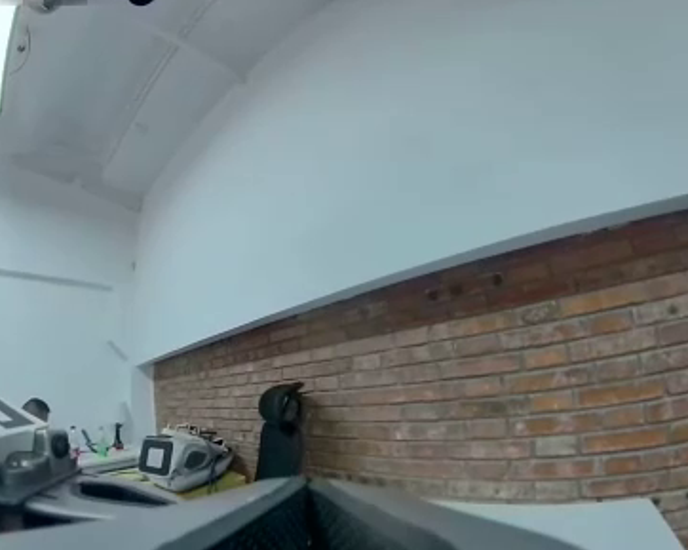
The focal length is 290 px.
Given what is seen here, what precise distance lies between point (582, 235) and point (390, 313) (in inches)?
23.14

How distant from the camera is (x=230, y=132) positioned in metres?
1.54

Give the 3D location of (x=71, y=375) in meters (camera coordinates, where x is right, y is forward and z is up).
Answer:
(-1.889, 1.432, -0.591)

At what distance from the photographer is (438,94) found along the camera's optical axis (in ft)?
2.79

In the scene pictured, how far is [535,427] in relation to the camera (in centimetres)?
59.0

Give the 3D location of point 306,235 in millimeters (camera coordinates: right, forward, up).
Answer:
(-126, 1006, 139)

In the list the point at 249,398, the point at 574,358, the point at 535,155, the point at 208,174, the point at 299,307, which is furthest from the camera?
the point at 208,174

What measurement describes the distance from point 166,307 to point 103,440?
107.9 cm

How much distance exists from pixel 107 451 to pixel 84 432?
0.31 meters

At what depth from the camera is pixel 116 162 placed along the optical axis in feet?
6.36

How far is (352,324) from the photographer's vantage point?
3.212ft

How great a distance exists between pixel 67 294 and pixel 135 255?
652mm

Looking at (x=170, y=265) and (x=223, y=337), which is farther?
(x=170, y=265)

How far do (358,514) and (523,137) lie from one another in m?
0.87

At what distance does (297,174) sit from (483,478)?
1.18m

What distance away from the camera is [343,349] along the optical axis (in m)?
0.98

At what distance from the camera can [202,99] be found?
1725 mm

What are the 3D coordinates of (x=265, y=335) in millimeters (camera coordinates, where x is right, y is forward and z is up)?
(-347, 1217, -260)

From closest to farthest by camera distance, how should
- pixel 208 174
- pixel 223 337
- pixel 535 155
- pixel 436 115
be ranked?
pixel 535 155, pixel 436 115, pixel 223 337, pixel 208 174

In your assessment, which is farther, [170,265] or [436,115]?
[170,265]

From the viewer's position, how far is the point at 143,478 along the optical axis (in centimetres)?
84.1

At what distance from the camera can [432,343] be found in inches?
31.92

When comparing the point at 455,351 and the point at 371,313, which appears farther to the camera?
the point at 371,313
